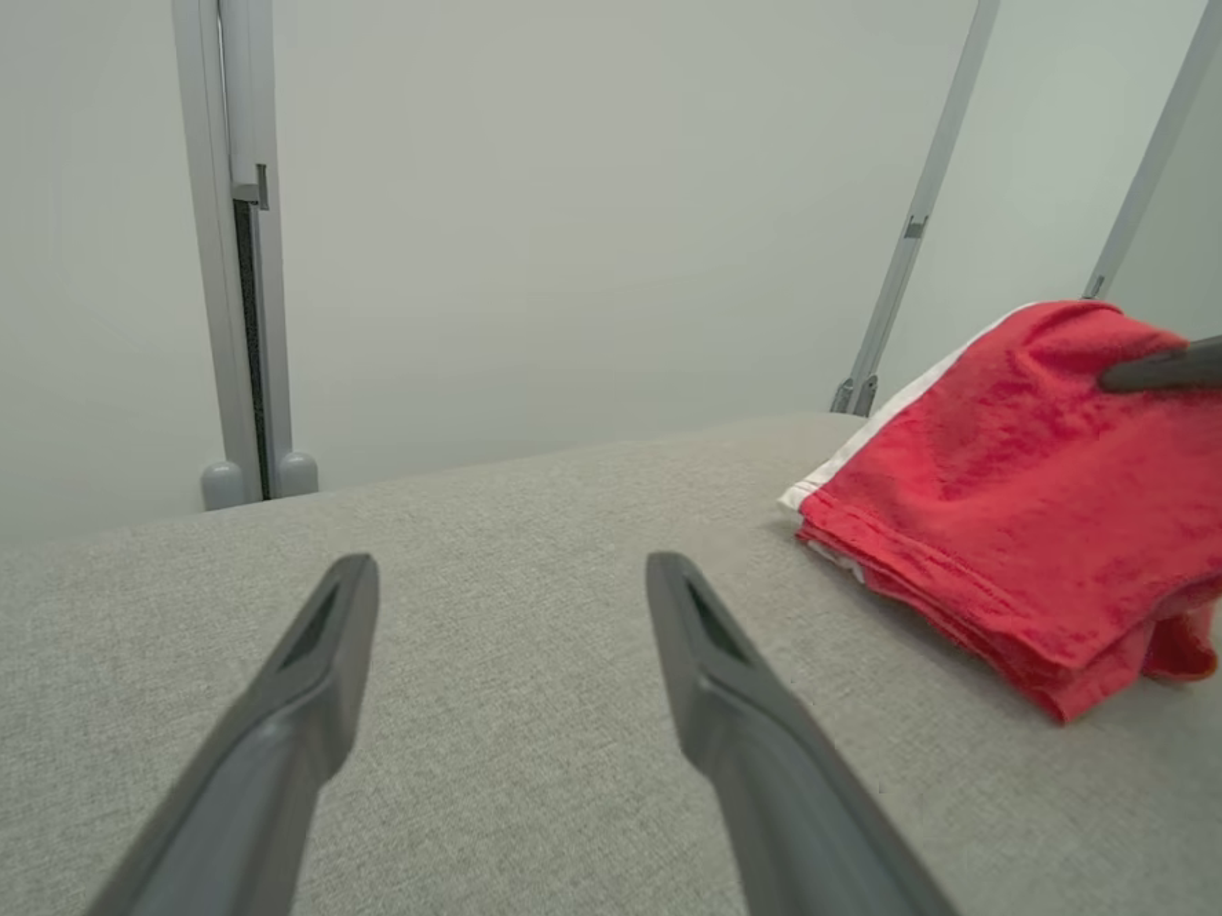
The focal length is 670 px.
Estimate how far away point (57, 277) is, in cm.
51.0
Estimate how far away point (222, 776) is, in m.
0.065
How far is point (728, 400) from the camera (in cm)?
100.9
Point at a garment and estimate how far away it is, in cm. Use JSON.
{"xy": [1055, 507], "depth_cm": 27.0}
